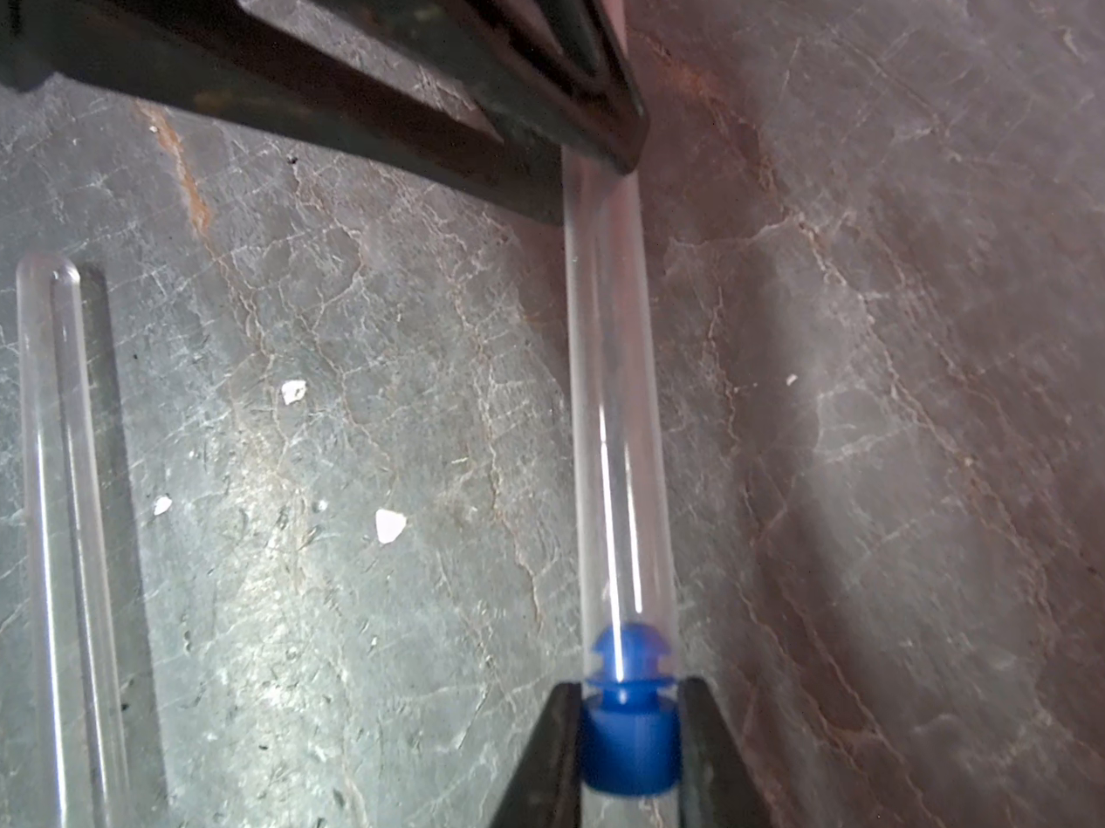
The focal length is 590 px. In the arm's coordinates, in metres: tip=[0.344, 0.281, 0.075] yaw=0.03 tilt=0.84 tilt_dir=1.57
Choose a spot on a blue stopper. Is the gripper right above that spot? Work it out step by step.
Blue stopper: at (632, 744)
Going straight down, the gripper lands at: (624, 724)
Offset right in the picture ≈ 0.001 m
Offset up in the picture ≈ -0.001 m
Picture right, in the arm's axes = (cos(yaw), sin(yaw)) = (cos(0.03), sin(0.03)) = (1.000, 0.030)
Picture up, in the arm's axes = (-sin(yaw), cos(yaw)) = (-0.030, 1.000)
Move = offset right × picture right + offset up × picture up = 0.001 × (1.000, 0.030) + (-0.001) × (-0.030, 1.000) = (0.001, -0.001) m
New position = tip + move = (0.344, 0.281) + (0.001, -0.001) = (0.345, 0.280) m
Distance to move = √(0.001² + (-0.001)²) = 0.001 m
Lined up (within 0.02 m)? 0.001 < 0.02, so yes
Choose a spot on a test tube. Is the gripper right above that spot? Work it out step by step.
Test tube: at (79, 701)
Going straight down, the gripper lands at: (624, 724)
Offset right in the picture ≈ -0.136 m
Offset up in the picture ≈ -0.003 m
Picture right, in the arm's axes = (cos(yaw), sin(yaw)) = (cos(0.03), sin(0.03)) = (1.000, 0.030)
Picture up, in the arm's axes = (-sin(yaw), cos(yaw)) = (-0.030, 1.000)
Move = offset right × picture right + offset up × picture up = -0.136 × (1.000, 0.030) + (-0.003) × (-0.030, 1.000) = (-0.136, -0.007) m
New position = tip + move = (0.344, 0.281) + (-0.136, -0.007) = (0.208, 0.274) m
Distance to move = √((-0.136)² + (-0.007)²) = 0.136 m
Lined up (within 0.02 m)? 0.136 ≥ 0.02, so no
